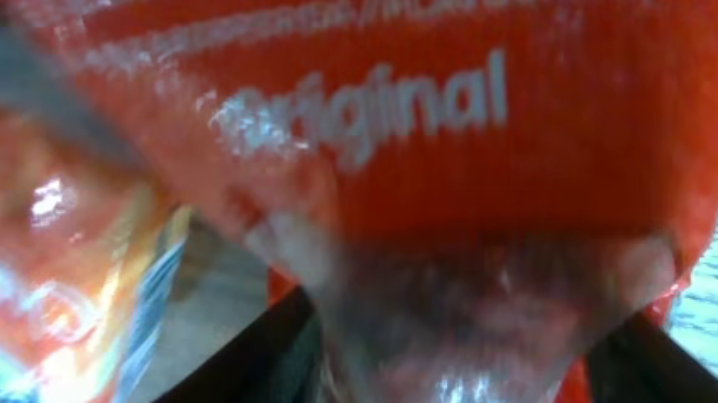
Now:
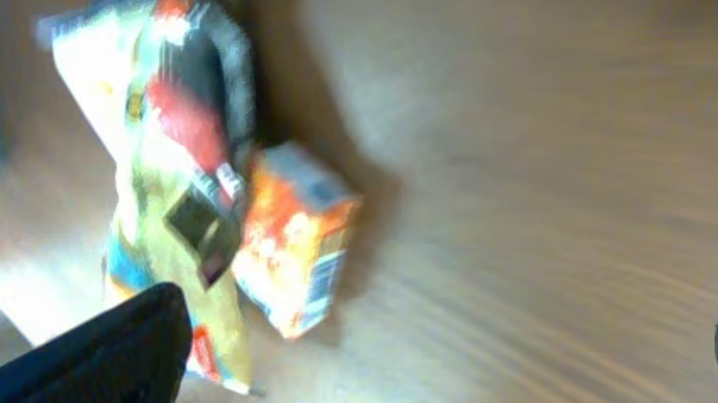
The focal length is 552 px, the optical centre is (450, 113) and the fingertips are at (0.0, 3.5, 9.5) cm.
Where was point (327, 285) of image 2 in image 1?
[163, 301]
